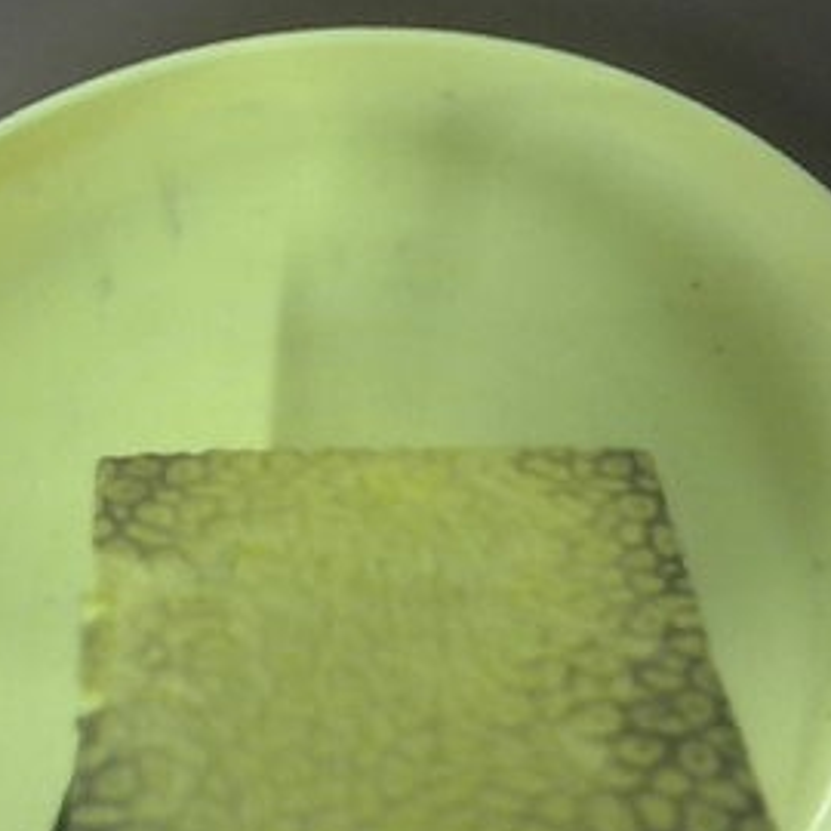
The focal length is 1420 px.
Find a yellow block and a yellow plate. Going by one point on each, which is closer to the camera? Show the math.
Yellow block: at (404, 706), depth ≈ 12.8 cm
Yellow plate: at (297, 195), depth ≈ 18.6 cm
Compare the depths: 12.8 < 18.6
Closer: yellow block
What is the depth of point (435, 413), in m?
0.197
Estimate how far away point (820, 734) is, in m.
0.213
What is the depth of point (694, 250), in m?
0.189
